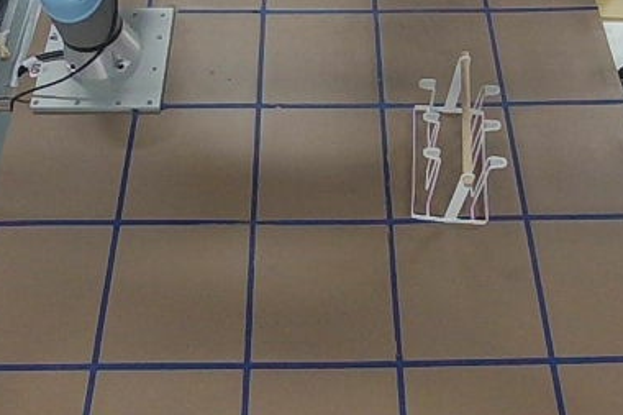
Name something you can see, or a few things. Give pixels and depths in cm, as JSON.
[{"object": "white wire cup rack", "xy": [446, 171], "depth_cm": 110.3}]
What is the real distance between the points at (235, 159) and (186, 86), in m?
0.20
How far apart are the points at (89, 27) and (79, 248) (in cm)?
38.7
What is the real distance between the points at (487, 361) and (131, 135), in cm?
74.3
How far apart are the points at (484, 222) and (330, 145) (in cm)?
31.0
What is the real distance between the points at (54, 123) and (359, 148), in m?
0.59
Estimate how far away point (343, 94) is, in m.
1.20
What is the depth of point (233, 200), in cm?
108.4
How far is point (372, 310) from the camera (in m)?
0.99
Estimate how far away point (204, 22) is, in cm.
128.7
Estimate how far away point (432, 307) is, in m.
0.99
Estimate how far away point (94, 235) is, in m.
1.05
